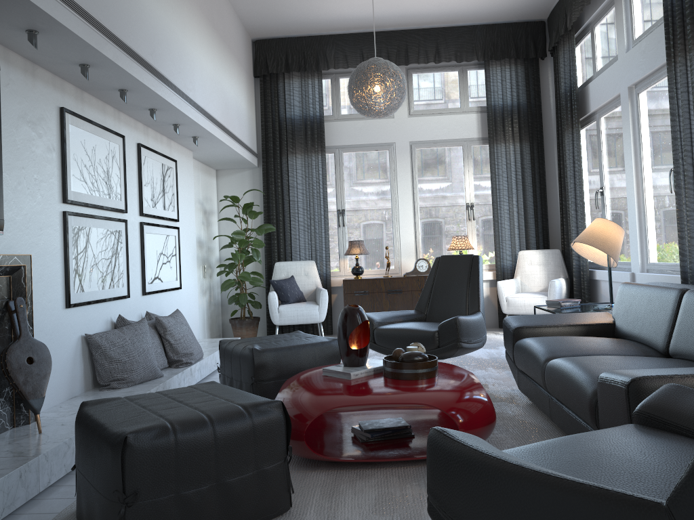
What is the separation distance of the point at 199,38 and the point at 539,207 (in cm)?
391

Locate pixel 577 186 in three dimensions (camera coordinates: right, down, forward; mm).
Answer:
(2211, -475, 5772)

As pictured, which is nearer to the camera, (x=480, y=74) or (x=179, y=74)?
(x=179, y=74)

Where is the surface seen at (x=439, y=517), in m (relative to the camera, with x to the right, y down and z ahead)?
(0.20, 0.61, 1.29)

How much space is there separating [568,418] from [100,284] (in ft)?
8.78

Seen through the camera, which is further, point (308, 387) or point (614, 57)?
point (614, 57)

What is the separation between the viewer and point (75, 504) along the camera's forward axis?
6.99 ft

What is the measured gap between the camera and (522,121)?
646cm

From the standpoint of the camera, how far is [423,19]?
6.33 meters

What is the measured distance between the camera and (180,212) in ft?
17.0

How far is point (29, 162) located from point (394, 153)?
430cm

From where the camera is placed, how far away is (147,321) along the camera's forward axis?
4.05m

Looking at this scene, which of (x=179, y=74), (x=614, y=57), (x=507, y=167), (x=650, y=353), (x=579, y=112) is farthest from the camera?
(x=507, y=167)

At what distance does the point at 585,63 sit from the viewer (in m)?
5.86

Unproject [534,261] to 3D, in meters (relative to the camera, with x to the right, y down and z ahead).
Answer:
(1.94, 0.26, 6.23)

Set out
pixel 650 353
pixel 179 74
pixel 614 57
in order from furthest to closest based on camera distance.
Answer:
pixel 614 57 → pixel 179 74 → pixel 650 353

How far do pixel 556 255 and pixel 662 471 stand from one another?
16.7ft

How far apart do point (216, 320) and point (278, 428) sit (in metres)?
4.70

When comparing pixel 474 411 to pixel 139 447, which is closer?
pixel 139 447

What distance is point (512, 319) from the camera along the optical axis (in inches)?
141

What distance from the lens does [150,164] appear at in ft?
14.7

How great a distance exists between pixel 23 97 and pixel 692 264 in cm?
386

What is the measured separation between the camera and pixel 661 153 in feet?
14.4
